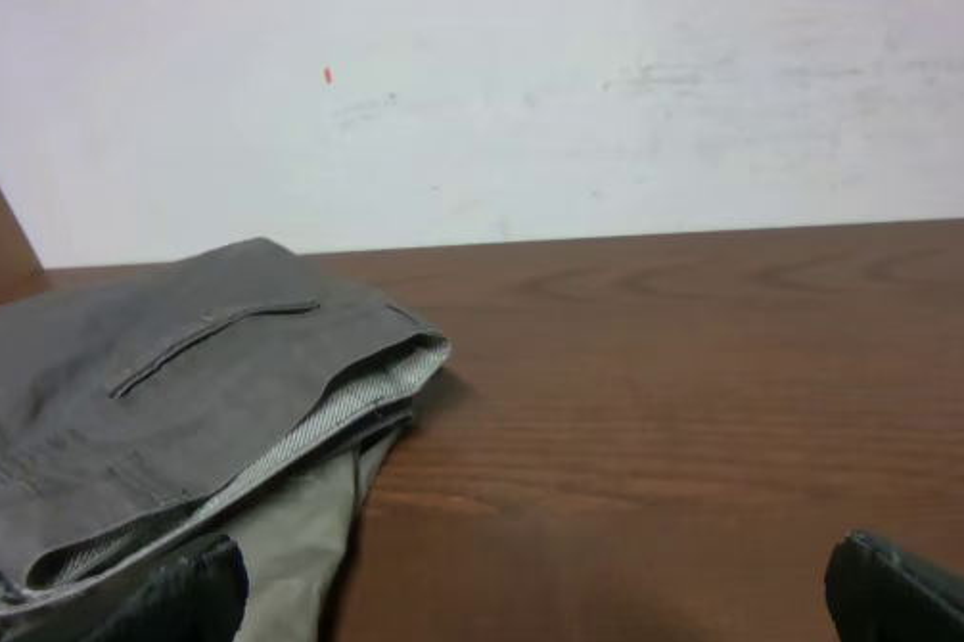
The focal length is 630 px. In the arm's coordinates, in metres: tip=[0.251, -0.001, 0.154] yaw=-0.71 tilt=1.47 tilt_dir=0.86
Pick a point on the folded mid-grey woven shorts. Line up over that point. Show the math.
Folded mid-grey woven shorts: pixel (114, 401)
Spot straight below the gripper: below the image
Offset right in the image: about -0.228 m
Offset up in the image: about 0.195 m
Image right, in the arm's axes = (cos(yaw), sin(yaw)) = (cos(-0.71), sin(-0.71)) = (0.758, -0.652)
Image up, in the arm's axes = (-sin(yaw), cos(yaw)) = (0.652, 0.758)
Move = offset right * image right + offset up * image up = -0.228 * (0.758, -0.652) + 0.195 * (0.652, 0.758) = (-0.046, 0.296) m
New position = tip + move = (0.251, -0.001) + (-0.046, 0.296) = (0.205, 0.295) m
Length of the move = sqrt((-0.046)^2 + 0.296^2) = 0.300 m
Lined up to begin with (within 0.02 m)? 0.300 >= 0.02, so no
